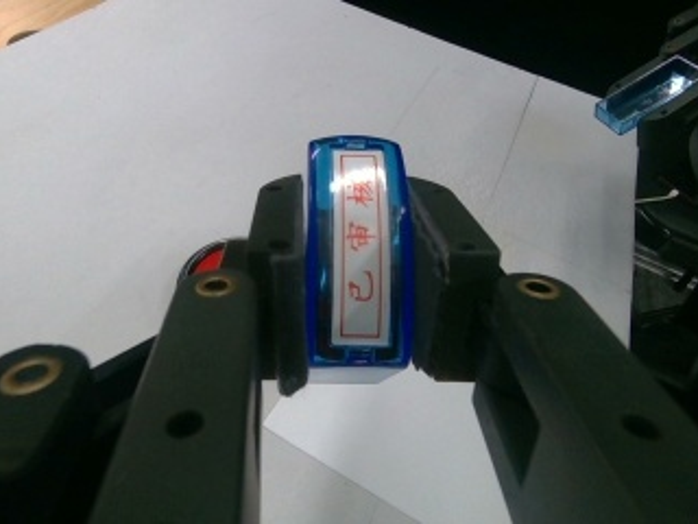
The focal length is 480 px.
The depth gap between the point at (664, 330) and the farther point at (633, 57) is 8.3 in.
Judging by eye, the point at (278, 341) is 3.4 in from the camera.
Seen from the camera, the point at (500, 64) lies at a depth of 19.6 in.
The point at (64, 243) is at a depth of 10.1 in.
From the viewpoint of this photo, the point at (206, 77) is 15.0 in away.
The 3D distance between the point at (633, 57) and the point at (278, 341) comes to 25.7 in.
